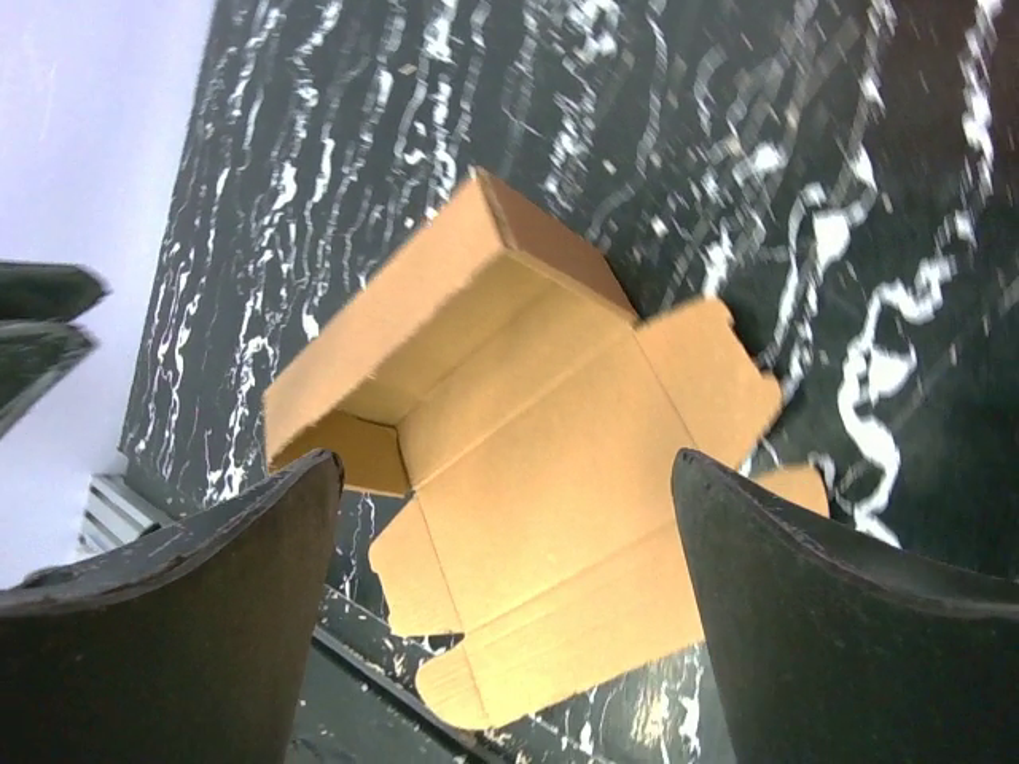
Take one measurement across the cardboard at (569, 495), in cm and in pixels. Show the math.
Actual span ~ 21.8 cm
Opposite edges: (404, 247), (673, 651)
Span in the image = sqrt((673 - 404)**2 + (651 - 247)**2) = 485 px
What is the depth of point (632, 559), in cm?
29.2
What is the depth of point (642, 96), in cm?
32.4
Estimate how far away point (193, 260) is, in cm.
62.7
